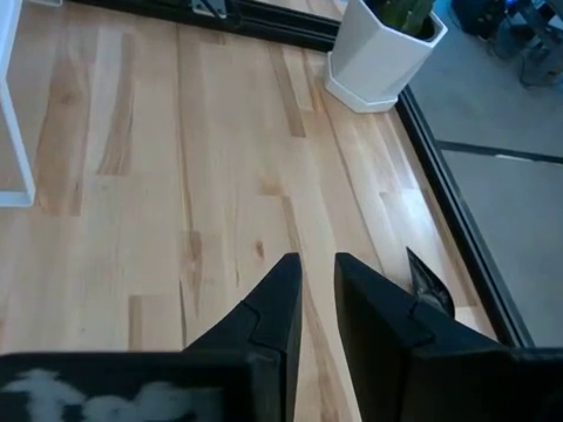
| the point at x=479, y=285 camera depth (cm) | 47.1 |
| the point at x=144, y=52–the point at x=316, y=21 distance (cm) | 30.3 |
| 3D distance between the point at x=493, y=182 and the point at x=479, y=285 (cm) | 189.2 |
| line length the point at x=40, y=149 to the point at x=74, y=197 (cm) | 6.5 |
